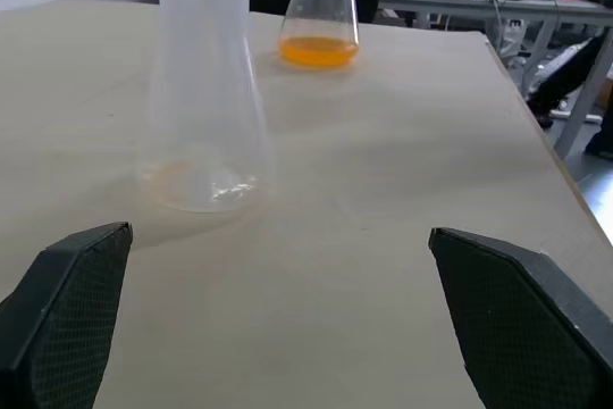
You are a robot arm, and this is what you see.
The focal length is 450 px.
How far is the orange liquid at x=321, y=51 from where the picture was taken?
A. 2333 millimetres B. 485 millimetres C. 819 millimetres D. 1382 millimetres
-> B.
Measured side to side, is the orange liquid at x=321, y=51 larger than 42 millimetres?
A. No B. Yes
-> A.
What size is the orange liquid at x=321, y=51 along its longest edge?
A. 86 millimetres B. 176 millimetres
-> A.
